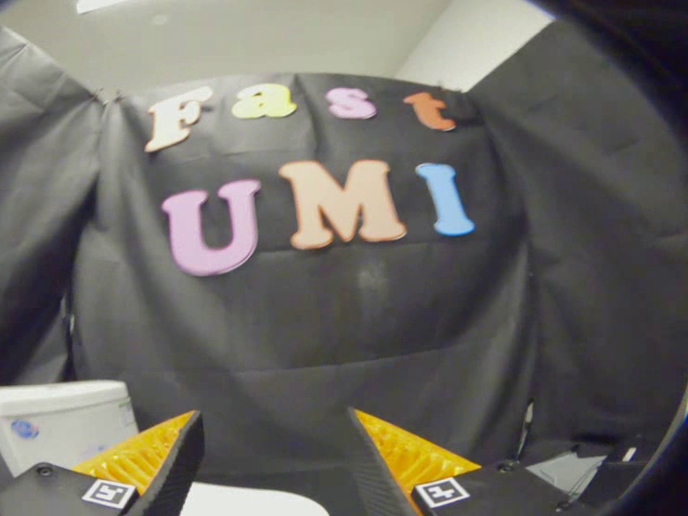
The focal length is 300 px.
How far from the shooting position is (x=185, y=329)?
0.701 m

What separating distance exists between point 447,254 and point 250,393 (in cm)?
72.3

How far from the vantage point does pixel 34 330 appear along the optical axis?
46.1 centimetres

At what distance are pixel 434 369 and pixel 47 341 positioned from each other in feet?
3.652

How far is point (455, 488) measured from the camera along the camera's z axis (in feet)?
0.194

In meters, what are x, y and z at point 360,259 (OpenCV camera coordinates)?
(0.046, 0.003, 0.831)

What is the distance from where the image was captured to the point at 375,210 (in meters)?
0.873

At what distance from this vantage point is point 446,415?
0.758 m

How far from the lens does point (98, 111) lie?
0.817 metres

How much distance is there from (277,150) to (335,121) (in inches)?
10.66

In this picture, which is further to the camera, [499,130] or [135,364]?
[499,130]

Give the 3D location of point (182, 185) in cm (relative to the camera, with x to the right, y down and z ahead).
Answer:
(-47.5, -27.3, 81.3)

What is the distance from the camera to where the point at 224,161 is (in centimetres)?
84.1

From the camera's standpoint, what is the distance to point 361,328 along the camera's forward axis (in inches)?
30.93

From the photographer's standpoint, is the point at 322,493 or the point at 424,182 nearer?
the point at 322,493

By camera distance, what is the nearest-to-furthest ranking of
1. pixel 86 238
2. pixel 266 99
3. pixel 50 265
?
pixel 50 265
pixel 86 238
pixel 266 99

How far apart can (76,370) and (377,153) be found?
3.969 ft

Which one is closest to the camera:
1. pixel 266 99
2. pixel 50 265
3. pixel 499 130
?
pixel 50 265

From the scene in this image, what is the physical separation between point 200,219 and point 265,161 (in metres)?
0.280

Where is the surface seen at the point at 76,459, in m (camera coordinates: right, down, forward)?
(-0.454, 0.400, 0.251)

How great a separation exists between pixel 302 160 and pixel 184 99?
0.590 m

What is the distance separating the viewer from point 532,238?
1.016 meters

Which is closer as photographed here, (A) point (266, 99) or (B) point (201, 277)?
(B) point (201, 277)
